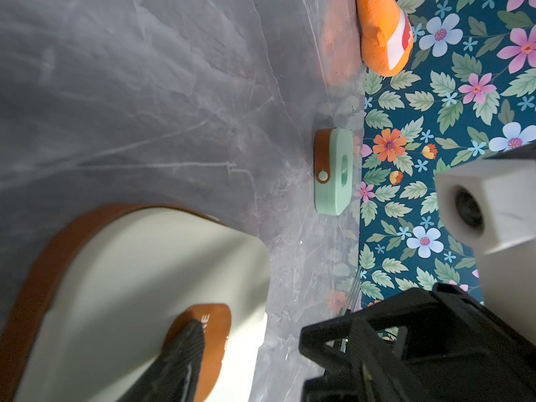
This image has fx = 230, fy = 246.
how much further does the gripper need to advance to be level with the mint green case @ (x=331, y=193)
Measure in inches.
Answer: Around 6.9 in forward.
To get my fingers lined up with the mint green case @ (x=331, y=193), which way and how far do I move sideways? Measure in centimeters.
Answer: Should be 5.8 cm right.
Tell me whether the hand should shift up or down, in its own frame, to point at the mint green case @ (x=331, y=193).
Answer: Go down.
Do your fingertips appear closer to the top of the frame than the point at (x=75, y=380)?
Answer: Yes.
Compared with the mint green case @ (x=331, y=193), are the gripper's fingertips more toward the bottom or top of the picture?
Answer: The gripper's fingertips are closer to the bottom edge than the mint green case @ (x=331, y=193).
